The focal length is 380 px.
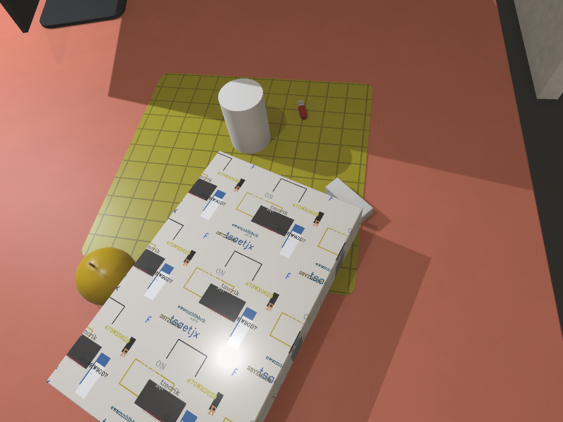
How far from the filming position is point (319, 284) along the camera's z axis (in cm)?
39.2

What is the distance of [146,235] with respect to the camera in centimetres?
50.4

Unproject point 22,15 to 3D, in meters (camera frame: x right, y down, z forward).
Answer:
(-0.382, -0.287, 0.565)

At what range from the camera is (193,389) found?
1.162 feet

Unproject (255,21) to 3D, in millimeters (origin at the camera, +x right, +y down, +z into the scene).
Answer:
(-49, -349, 706)

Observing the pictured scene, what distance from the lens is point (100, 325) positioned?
39.2cm

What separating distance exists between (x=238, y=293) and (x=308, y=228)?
10.3 cm

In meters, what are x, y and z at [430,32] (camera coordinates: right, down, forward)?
(0.252, -0.303, 0.649)

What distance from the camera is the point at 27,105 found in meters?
0.650

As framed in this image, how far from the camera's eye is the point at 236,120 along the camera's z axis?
0.495 m

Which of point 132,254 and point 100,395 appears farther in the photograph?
point 132,254

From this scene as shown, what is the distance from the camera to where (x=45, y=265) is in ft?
1.630

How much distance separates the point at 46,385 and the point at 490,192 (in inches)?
22.56

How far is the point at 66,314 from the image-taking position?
1.516 ft

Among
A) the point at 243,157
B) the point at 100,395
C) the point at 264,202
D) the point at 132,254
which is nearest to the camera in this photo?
the point at 100,395

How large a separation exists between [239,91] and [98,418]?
1.278 feet

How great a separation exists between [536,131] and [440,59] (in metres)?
1.276

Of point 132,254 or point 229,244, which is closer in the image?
point 229,244

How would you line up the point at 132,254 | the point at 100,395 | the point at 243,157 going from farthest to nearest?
1. the point at 243,157
2. the point at 132,254
3. the point at 100,395

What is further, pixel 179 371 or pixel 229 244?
pixel 229 244

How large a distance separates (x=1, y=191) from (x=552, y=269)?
5.094 feet

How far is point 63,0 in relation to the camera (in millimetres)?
780

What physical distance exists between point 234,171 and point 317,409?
0.918 ft
